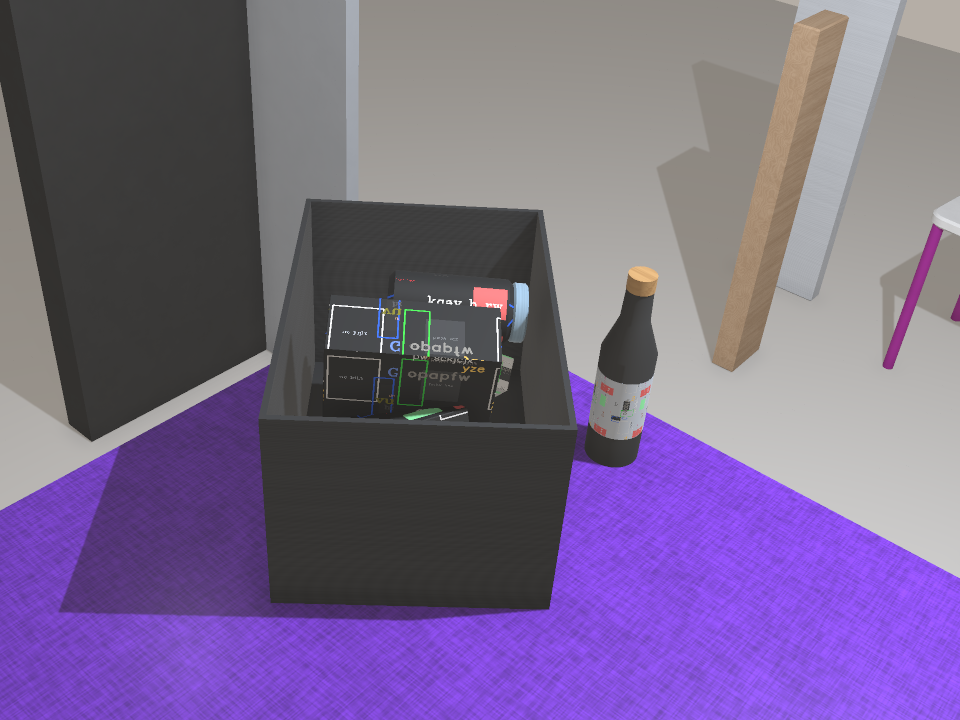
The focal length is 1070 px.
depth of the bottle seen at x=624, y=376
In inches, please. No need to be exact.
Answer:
44 inches
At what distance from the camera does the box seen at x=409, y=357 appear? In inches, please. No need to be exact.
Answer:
38 inches
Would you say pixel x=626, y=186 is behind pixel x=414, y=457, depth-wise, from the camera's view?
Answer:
Yes
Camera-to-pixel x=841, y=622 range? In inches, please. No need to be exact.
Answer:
40 inches
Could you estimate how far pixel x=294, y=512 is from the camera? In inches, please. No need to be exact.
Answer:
37 inches
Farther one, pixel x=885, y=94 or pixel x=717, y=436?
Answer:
Pixel x=885, y=94
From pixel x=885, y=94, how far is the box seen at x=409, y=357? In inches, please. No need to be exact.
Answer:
162 inches
